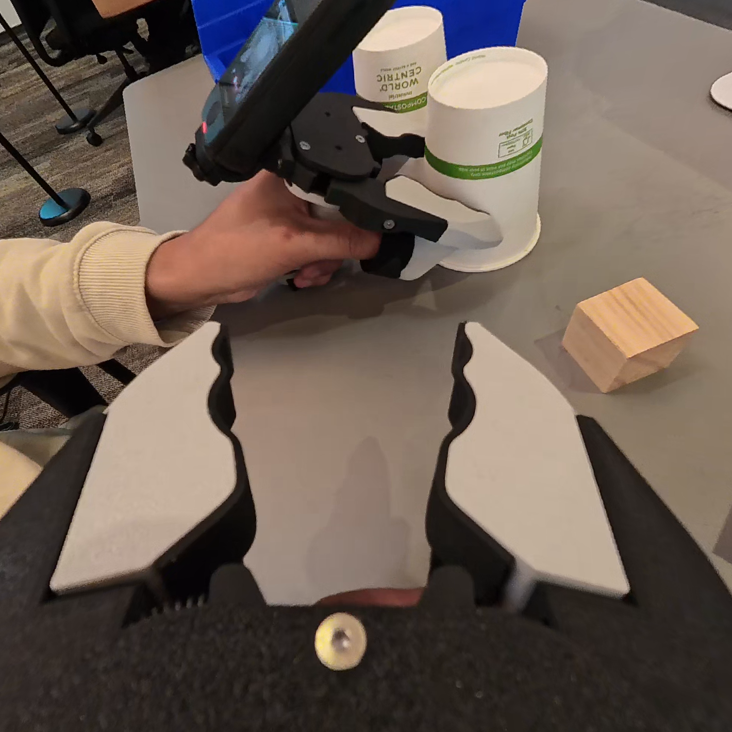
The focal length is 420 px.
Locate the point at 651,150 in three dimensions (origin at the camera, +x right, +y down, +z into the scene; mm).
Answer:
(221, -169, 329)

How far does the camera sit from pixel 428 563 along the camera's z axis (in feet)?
0.69

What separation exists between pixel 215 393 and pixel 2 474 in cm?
31.6

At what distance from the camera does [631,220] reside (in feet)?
0.97

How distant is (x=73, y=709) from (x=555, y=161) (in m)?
0.41

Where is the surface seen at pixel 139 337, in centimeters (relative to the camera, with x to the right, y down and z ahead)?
(-15.3, -2.0, 27.1)

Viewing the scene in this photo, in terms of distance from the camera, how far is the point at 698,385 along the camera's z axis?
0.23 meters

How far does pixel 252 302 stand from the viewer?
32.2 centimetres

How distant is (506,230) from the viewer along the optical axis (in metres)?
0.27

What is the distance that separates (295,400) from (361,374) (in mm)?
46

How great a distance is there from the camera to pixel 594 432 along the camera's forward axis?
0.09 metres

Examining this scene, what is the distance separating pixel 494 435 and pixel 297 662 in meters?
0.05

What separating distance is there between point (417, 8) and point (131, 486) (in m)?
0.36

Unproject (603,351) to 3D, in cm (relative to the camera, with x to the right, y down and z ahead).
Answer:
(12.3, -0.8, 22.2)

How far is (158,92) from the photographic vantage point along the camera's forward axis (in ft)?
1.84

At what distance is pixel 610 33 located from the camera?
1.388 ft

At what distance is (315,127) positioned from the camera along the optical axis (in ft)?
0.72
